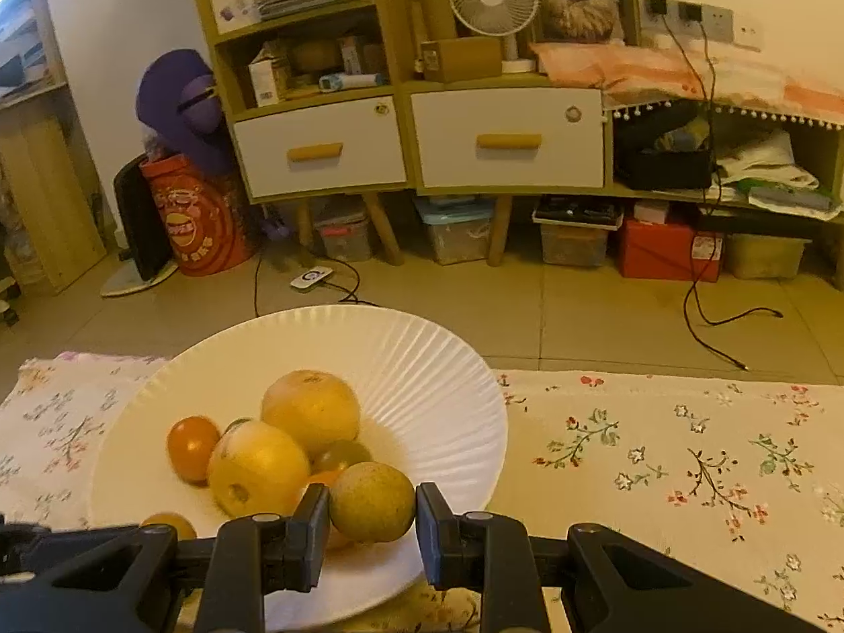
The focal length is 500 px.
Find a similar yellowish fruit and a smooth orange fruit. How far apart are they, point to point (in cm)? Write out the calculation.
Similar yellowish fruit: at (310, 404), depth ~ 24.1 cm
Smooth orange fruit: at (191, 440), depth ~ 24.0 cm
Offset in the image plane ~ 6.4 cm
Depth offset = 24.1 - 24.0 = 0.1 cm
Distance = sqrt(offset in the image plane**2 + depth offset**2) = sqrt(6.4**2 + 0.1**2) = 6.4 cm
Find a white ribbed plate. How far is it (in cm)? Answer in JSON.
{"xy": [433, 412], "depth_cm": 25.1}
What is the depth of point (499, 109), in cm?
80.5
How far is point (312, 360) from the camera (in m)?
0.303
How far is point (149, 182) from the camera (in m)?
1.160
